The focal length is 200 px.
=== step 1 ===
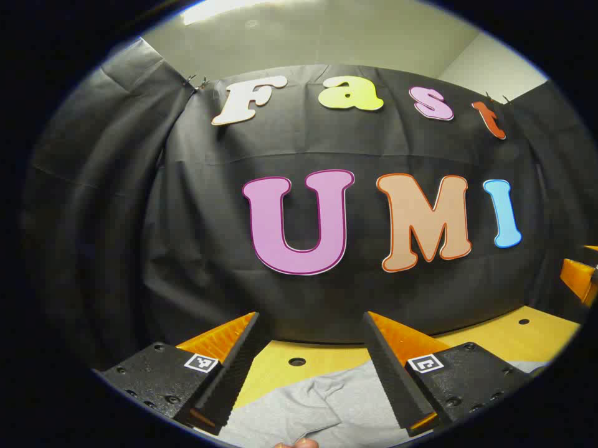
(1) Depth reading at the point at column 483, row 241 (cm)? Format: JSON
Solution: {"estimate_cm": 44}
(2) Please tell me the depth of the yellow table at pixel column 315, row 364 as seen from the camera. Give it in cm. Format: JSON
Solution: {"estimate_cm": 44}
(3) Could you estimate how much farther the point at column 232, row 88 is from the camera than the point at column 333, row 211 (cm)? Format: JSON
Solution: {"estimate_cm": 12}
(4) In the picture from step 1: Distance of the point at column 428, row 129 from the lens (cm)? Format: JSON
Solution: {"estimate_cm": 50}
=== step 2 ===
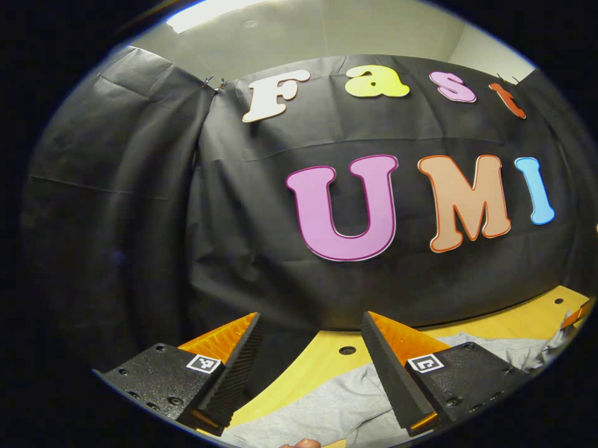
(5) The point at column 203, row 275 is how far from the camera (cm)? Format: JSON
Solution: {"estimate_cm": 60}
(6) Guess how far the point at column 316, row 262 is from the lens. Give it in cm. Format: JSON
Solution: {"estimate_cm": 57}
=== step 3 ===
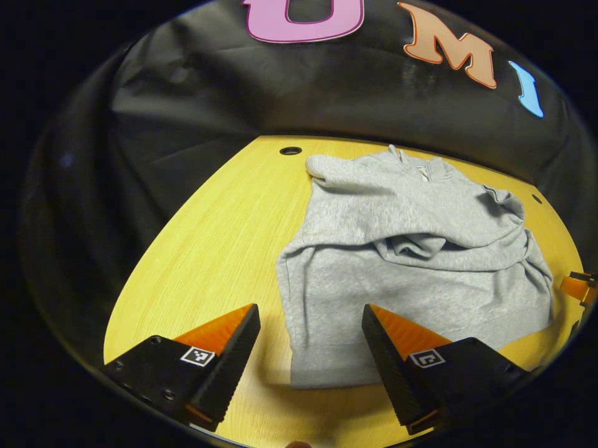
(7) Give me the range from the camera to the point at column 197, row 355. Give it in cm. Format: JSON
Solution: {"estimate_cm": 6}
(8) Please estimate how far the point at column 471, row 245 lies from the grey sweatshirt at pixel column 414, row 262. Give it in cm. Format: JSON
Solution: {"estimate_cm": 9}
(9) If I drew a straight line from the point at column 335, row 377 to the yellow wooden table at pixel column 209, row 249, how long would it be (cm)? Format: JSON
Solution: {"estimate_cm": 21}
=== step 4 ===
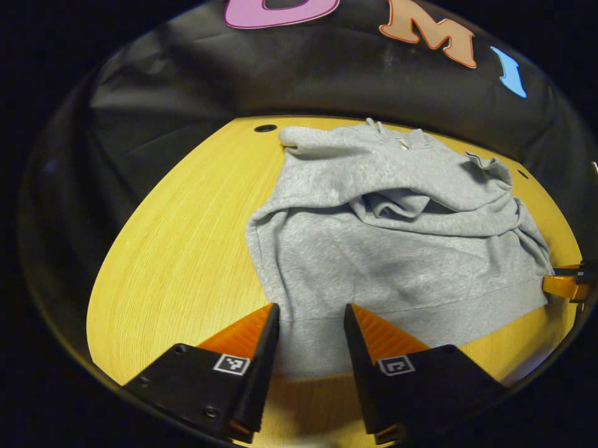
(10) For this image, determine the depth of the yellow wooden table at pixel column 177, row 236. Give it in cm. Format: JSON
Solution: {"estimate_cm": 20}
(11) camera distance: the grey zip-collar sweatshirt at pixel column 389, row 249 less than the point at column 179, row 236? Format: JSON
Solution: {"estimate": true}
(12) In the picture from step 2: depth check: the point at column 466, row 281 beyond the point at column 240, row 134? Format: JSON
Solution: {"estimate": false}
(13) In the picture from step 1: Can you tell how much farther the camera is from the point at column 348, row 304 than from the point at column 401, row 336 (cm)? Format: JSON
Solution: {"estimate_cm": 44}
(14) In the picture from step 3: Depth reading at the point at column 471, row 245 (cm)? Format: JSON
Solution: {"estimate_cm": 17}
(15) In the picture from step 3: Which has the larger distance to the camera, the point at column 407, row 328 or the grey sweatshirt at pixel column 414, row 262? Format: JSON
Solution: {"estimate": "grey sweatshirt at pixel column 414, row 262"}
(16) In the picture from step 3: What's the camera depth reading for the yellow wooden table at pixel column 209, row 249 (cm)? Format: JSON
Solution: {"estimate_cm": 23}
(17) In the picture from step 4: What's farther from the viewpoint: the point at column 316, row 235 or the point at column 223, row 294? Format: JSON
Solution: {"estimate": "point at column 316, row 235"}
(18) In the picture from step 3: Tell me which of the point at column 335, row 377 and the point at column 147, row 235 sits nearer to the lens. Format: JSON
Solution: {"estimate": "point at column 335, row 377"}
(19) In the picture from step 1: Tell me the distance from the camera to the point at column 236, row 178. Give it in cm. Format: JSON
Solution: {"estimate_cm": 59}
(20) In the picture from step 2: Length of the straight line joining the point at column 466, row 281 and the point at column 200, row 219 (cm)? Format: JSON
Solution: {"estimate_cm": 90}
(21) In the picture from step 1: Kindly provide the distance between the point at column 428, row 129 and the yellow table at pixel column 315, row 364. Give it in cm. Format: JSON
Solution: {"estimate_cm": 93}
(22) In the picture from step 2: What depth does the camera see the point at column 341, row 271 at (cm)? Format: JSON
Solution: {"estimate_cm": 55}
